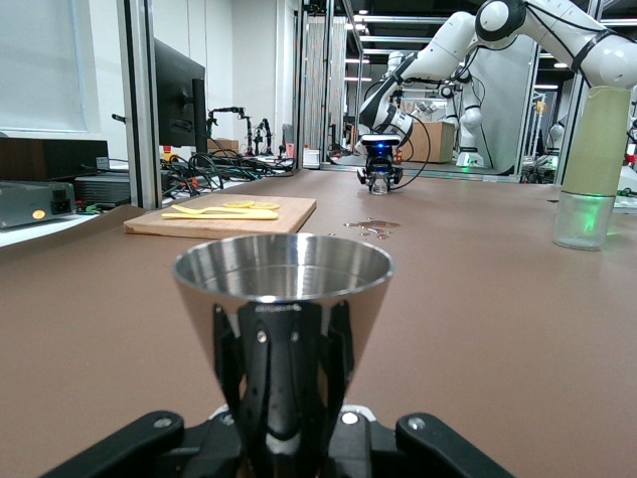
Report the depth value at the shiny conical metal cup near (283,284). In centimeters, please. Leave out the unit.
9.8
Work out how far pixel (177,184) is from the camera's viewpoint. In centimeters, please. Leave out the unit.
97.5
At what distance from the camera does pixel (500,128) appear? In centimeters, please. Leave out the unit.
267.8
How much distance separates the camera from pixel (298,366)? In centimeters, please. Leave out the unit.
6.8
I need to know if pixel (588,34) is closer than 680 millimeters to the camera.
nope
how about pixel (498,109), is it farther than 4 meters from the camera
nope
